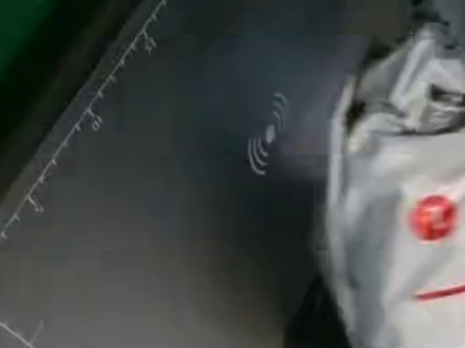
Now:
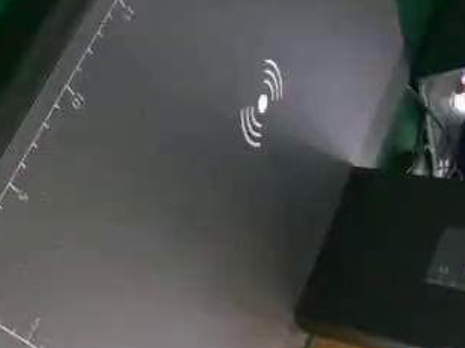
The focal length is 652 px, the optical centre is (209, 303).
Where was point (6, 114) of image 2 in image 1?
[30, 132]
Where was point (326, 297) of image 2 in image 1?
[317, 323]
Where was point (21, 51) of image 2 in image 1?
[48, 74]
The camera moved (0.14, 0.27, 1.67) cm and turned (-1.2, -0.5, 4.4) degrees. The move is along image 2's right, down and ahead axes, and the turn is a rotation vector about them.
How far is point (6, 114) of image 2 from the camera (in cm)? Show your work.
Match in image 1: (30, 132)
Lens distortion: small
With the camera's turn undone = (30, 132) rotated by (1.2, 0.5, -4.4) degrees = (22, 132)
Parallax in y = 132 - 114 = 18 px
Pixels from centre = 132 - 303 = -171 px
Depth = (focal length * move down - pixels from centre * move ahead) / parallax = (652 * 0.27 - (-171) * 1.67) / 18 = (176.04 - (-285.57)) / 18 = 461.61 / 18 = 25.6 cm
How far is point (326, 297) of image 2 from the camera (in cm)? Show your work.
Match in image 1: (317, 323)
Lens distortion: small
With the camera's turn undone = (317, 323) rotated by (1.2, 0.5, -4.4) degrees = (324, 301)
Parallax in y = 301 - 297 = 4 px, too small to triangulate
Depth: about 52.0 cm
